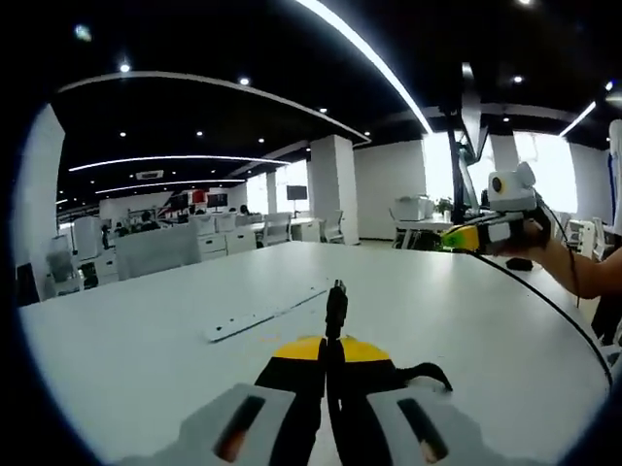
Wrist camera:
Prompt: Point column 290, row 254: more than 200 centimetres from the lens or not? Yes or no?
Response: No

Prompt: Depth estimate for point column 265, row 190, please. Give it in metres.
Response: That's 5.788 metres.

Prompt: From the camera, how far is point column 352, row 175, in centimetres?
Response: About 452.7 centimetres.

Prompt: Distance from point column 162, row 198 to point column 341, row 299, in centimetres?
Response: Straight line: 739.1 centimetres.

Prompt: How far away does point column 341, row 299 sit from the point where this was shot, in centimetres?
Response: 13.6 centimetres.

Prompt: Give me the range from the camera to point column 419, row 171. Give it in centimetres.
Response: Maybe 436.7 centimetres.

